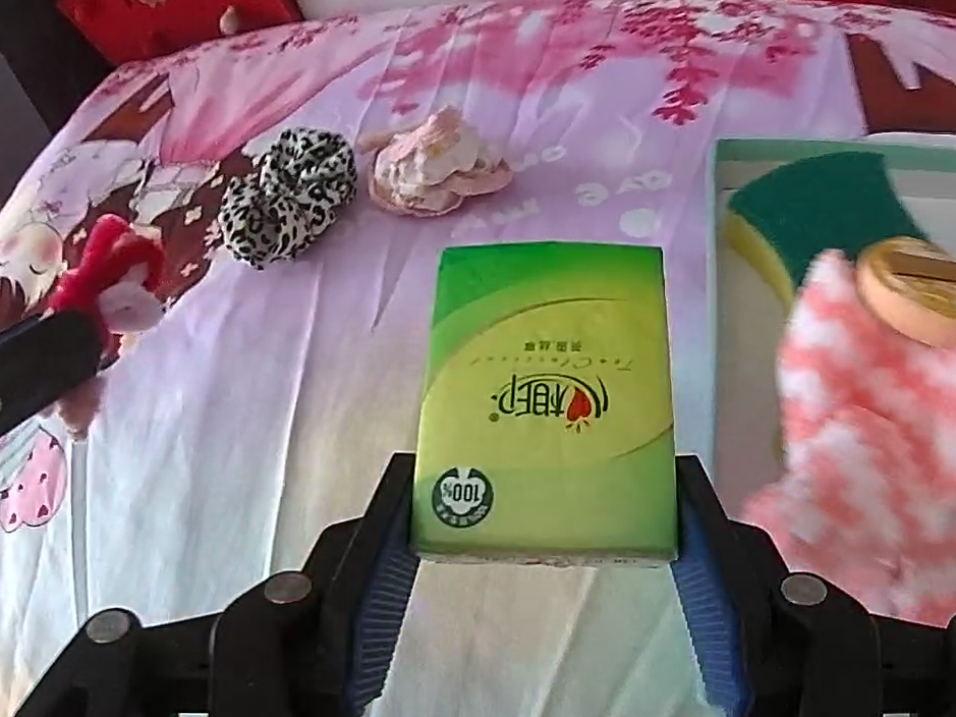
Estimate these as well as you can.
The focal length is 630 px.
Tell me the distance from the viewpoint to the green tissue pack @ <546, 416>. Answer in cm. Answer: 10.9 cm
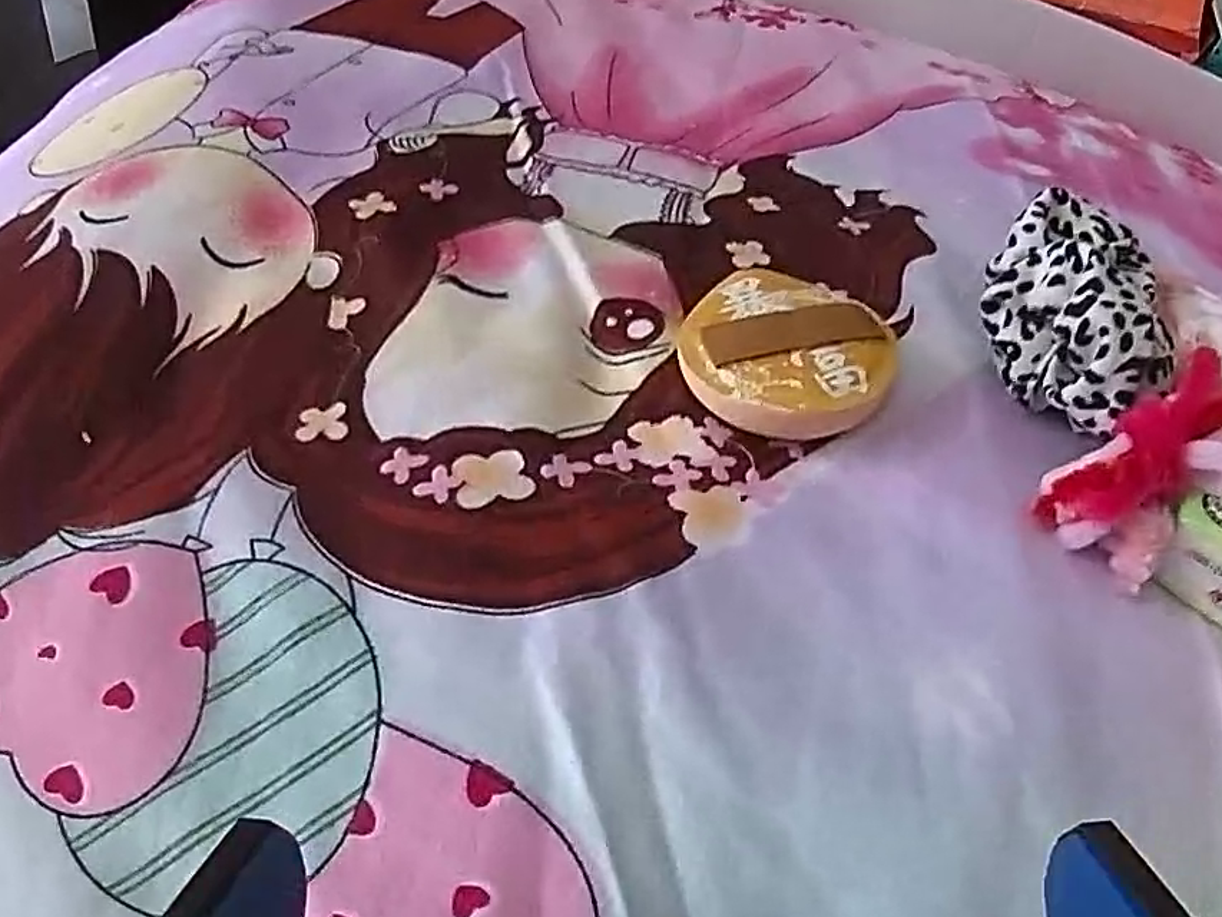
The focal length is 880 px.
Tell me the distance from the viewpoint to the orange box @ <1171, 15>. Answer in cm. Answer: 34.7 cm
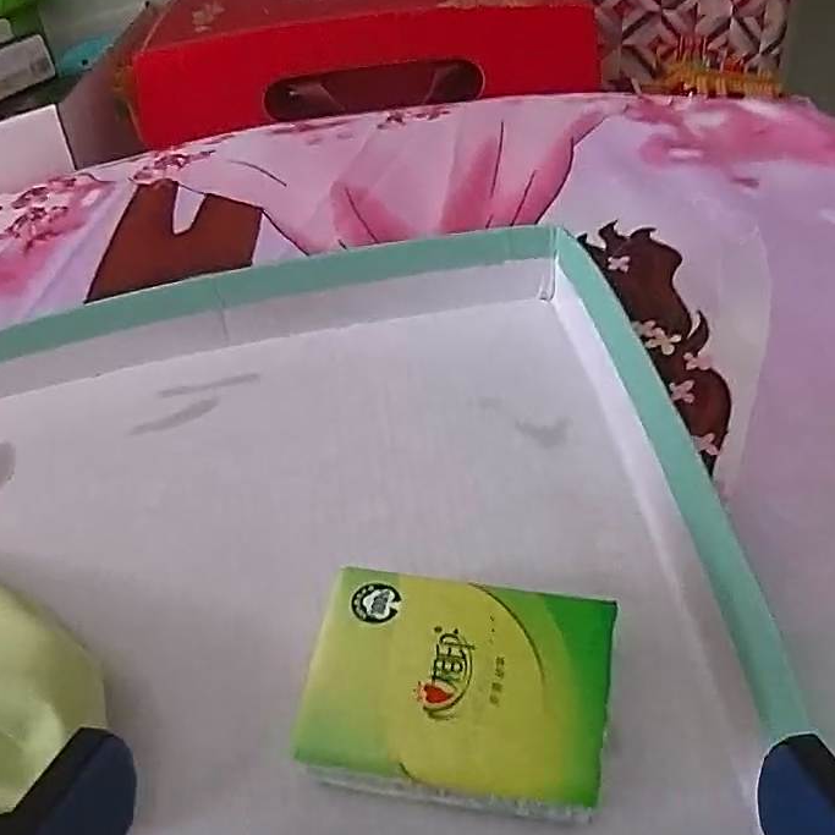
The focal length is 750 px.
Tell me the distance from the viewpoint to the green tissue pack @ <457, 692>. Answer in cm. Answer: 15.0 cm
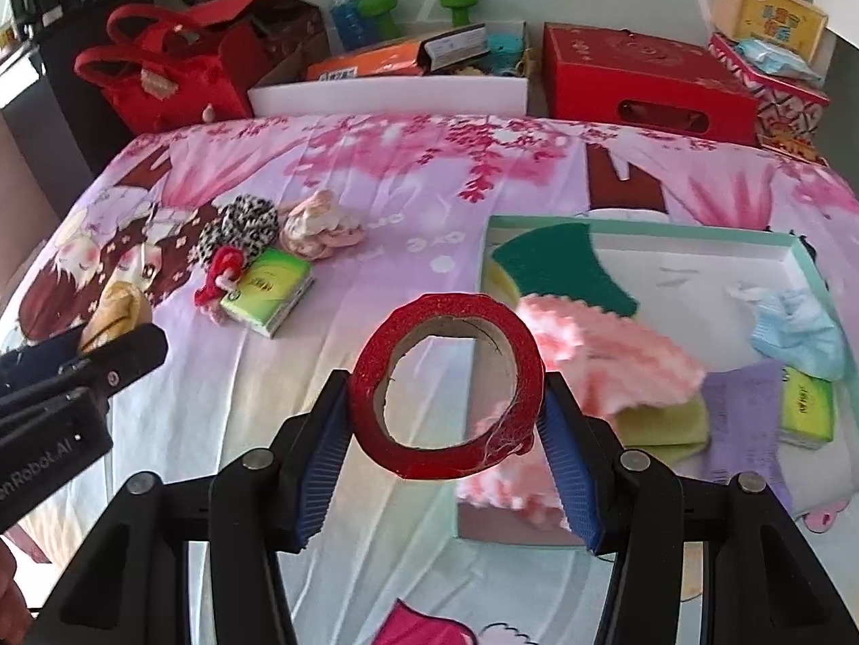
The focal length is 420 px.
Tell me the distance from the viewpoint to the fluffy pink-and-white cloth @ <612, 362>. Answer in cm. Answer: 18.5 cm
